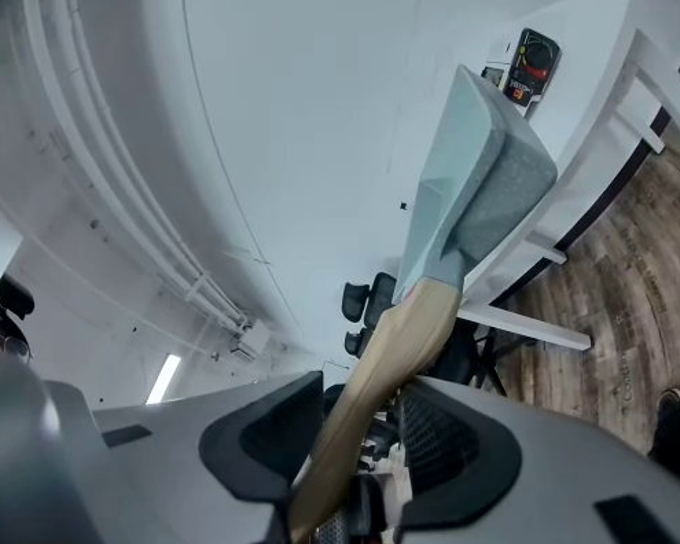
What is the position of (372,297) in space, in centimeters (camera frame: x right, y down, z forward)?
(24.7, 19.3, 153.7)

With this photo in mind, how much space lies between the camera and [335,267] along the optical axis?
175.2 cm

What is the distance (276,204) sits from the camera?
139.6 cm

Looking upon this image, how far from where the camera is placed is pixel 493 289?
48.65 inches

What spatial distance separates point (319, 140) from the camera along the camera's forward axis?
934mm

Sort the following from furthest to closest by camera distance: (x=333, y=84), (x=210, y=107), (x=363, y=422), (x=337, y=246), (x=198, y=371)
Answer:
(x=198, y=371), (x=337, y=246), (x=210, y=107), (x=333, y=84), (x=363, y=422)

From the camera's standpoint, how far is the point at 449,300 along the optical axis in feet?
0.307

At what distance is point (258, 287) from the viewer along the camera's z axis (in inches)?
105.79

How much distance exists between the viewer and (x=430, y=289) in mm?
95

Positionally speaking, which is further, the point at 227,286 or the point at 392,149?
the point at 227,286

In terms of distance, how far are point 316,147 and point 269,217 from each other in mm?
739

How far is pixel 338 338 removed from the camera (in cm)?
331.3

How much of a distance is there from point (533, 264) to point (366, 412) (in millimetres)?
1424

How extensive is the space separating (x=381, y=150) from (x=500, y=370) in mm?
1553

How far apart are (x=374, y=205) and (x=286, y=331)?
3.485 m

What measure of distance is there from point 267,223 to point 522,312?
196.1 cm

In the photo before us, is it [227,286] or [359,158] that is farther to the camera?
[227,286]

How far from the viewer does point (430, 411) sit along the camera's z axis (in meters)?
0.072

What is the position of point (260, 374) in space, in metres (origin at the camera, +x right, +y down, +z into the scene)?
(-2.092, 2.630, 4.922)

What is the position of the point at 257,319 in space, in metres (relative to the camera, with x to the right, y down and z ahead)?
(-1.541, 0.877, 3.714)

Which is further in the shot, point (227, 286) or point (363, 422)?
point (227, 286)

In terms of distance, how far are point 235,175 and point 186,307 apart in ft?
8.243

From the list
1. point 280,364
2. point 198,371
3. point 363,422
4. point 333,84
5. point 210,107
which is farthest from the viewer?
point 280,364
